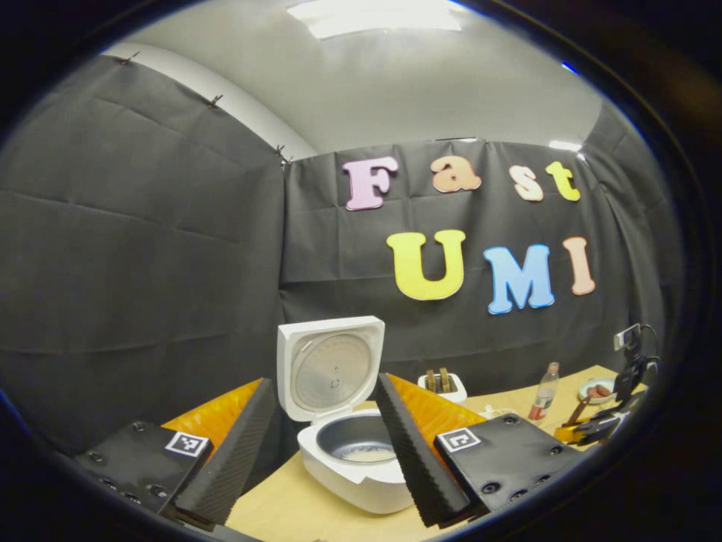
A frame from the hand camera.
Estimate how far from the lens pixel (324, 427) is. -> ~40.3 centimeters
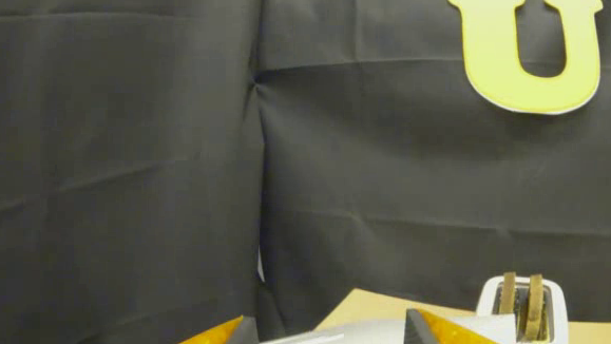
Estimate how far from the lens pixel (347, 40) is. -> ~74.0 centimeters
